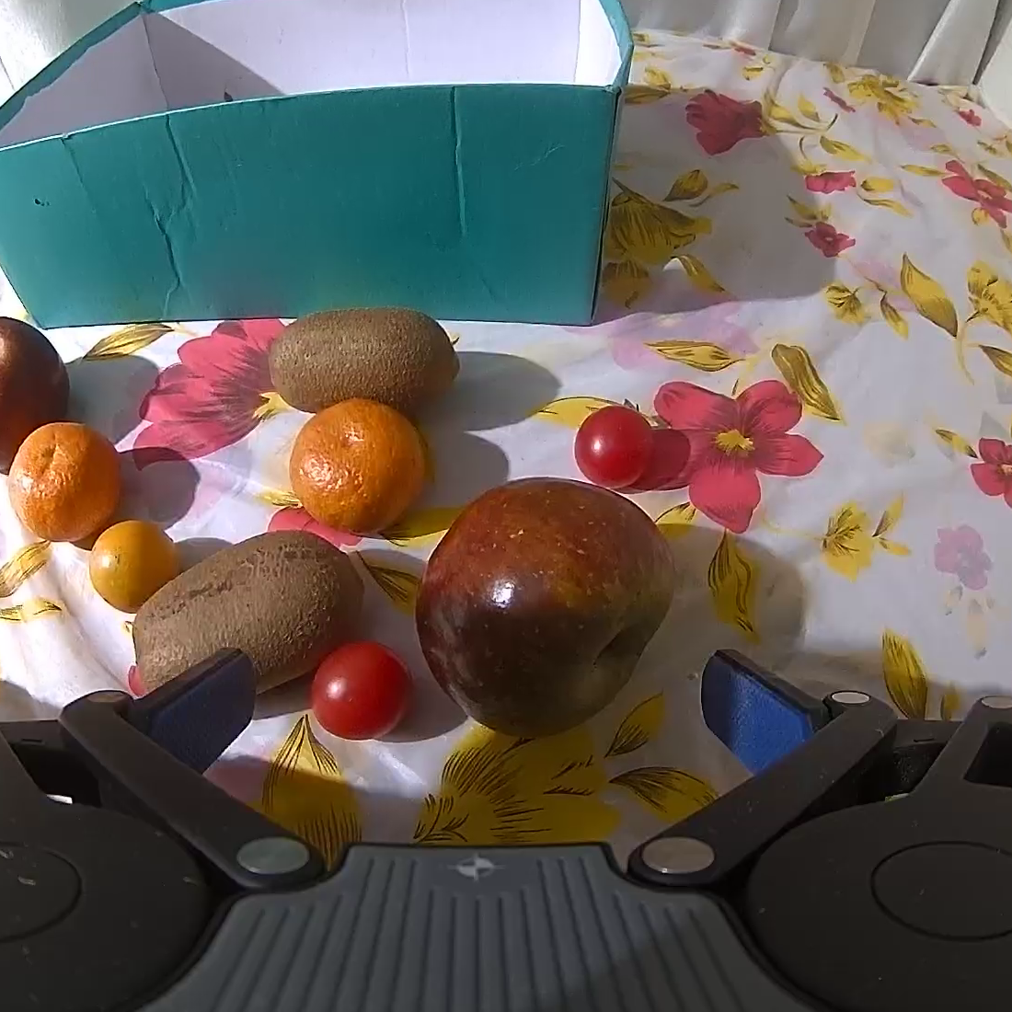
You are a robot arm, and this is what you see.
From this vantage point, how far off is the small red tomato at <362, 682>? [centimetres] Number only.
18.0

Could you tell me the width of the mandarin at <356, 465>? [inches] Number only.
1.7

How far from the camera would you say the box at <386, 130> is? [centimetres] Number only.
20.1

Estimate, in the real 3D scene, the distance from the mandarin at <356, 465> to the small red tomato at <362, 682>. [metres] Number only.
0.066

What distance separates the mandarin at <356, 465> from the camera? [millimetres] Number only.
208

